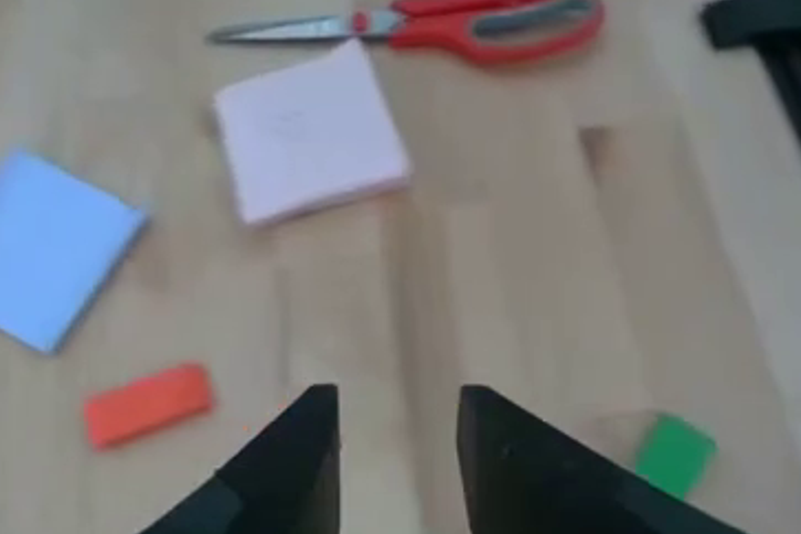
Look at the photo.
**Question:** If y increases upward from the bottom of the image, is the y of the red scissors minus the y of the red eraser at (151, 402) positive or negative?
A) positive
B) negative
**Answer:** A

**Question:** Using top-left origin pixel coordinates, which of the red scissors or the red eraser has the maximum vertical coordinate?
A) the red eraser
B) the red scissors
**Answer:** A

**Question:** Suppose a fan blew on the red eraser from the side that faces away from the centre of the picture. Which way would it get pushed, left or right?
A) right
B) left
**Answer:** A

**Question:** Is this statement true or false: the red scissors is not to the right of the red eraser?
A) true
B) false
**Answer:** B

